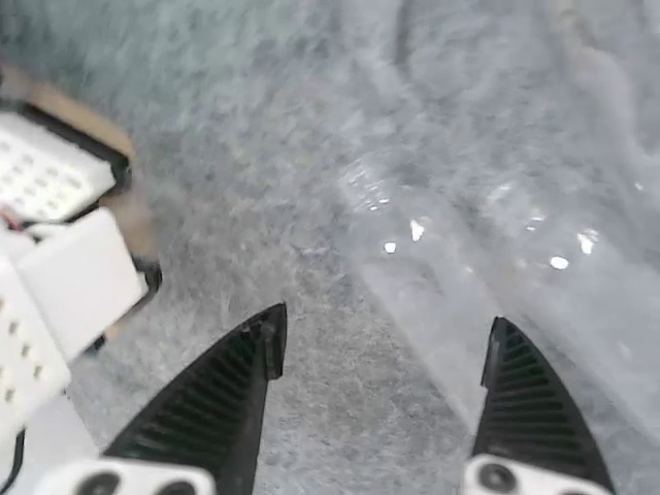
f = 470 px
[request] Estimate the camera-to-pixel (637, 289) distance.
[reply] About 18.1 cm.
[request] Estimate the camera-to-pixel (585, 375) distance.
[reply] About 20.4 cm.
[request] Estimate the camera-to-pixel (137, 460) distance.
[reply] About 7.8 cm.
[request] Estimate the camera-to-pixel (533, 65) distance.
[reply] About 15.0 cm.
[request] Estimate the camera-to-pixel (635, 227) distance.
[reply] About 17.0 cm.
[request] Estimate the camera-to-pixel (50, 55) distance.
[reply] About 17.6 cm.
